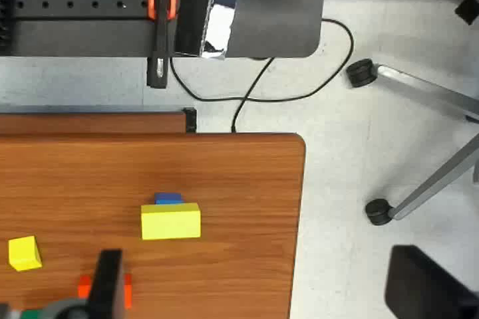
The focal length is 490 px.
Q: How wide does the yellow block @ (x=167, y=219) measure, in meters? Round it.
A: Just about 0.03 meters.
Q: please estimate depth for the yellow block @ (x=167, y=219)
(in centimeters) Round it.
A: Looks like 49 centimeters.
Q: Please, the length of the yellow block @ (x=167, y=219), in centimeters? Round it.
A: My estimate is 6 centimeters.
